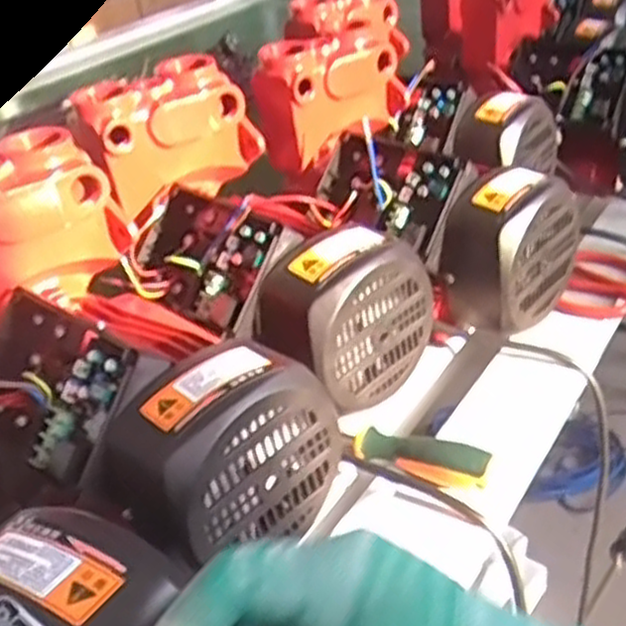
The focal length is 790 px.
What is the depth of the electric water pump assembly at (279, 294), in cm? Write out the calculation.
Edge pixels: (70, 96), (393, 393)
Physical size ≈ 31.2 cm
Size in pixels = √((393 − 70)² + (393 − 96)²) = 439 px
Distance from the camera = focal length × physical size ÷ size in pixels = 790 × 31.2 ÷ 439 = 56.1 cm
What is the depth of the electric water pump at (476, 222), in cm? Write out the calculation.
Edge pixels: (260, 124), (579, 218)
Physical size ≈ 26.8 cm
Size in pixels = √((579 − 260)² + (218 − 124)²) = 333 px
Distance from the camera = focal length × physical size ÷ size in pixels = 790 × 26.8 ÷ 333 = 63.6 cm
